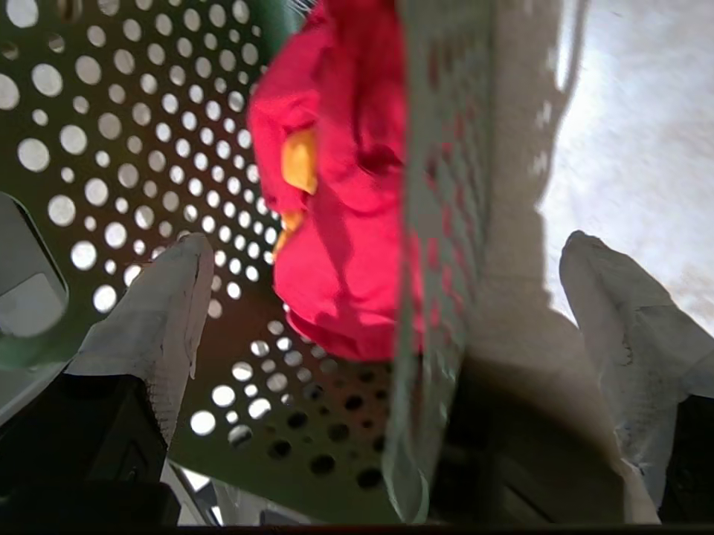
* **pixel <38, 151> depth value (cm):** 32.5
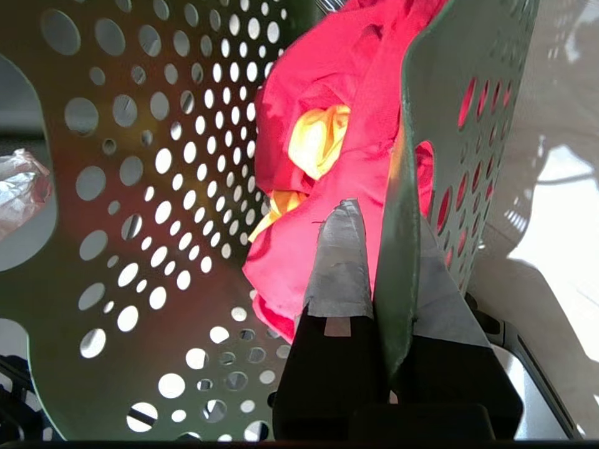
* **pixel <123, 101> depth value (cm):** 20.6
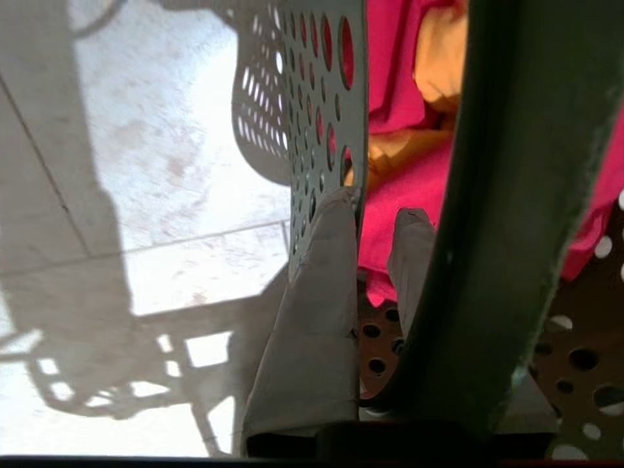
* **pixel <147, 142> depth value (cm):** 45.4
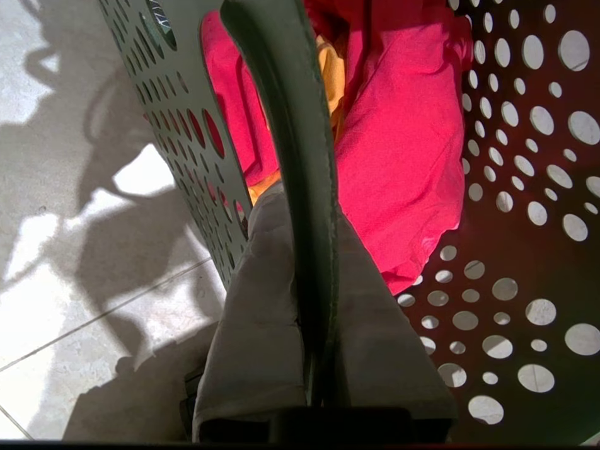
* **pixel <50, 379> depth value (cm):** 45.9
